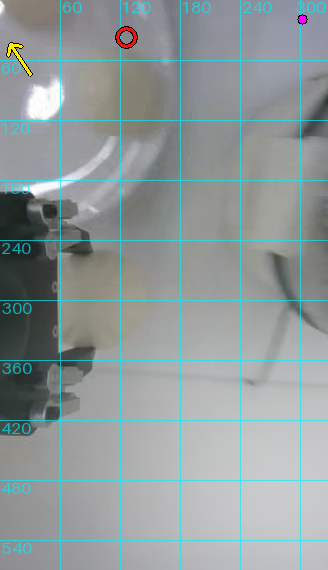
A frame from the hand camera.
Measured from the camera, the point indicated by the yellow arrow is 12.0 in away.
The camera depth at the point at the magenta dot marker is 13.1 in.
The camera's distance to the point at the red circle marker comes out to 12.2 in.
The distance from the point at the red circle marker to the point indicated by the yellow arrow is 4.6 in.
